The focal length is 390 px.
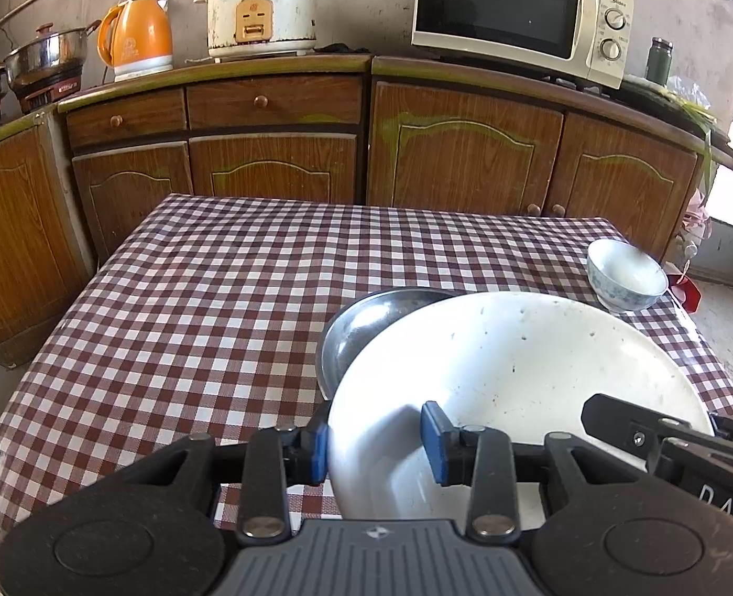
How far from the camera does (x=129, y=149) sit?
738 mm

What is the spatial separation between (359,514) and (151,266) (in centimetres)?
50.8

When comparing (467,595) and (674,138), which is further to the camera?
(674,138)

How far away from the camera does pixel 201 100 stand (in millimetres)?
683

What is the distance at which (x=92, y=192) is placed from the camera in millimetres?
800

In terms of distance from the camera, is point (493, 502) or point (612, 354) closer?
point (493, 502)

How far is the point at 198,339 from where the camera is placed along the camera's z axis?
0.39 metres

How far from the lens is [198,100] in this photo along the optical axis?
68.2 cm

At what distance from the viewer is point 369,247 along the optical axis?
0.55 meters

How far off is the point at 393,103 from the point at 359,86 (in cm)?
7.2

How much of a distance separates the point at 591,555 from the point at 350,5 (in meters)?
1.26

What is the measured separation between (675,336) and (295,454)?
557 mm

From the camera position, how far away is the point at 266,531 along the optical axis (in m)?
0.06

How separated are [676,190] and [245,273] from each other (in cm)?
91.4

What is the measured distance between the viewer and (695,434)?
85 mm

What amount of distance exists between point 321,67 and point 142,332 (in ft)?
1.82

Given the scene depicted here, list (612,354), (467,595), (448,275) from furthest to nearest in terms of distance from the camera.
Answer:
(448,275)
(612,354)
(467,595)

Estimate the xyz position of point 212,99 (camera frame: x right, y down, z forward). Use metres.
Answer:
(-0.315, -0.408, 0.682)

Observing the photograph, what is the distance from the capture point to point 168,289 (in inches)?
17.95

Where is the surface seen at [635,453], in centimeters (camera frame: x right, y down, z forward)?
(10.0, 5.7, 11.1)

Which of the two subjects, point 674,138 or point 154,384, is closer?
point 154,384

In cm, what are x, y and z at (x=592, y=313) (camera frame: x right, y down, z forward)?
(10.5, 0.6, 15.9)

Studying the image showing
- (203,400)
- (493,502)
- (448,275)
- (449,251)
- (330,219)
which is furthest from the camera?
(330,219)
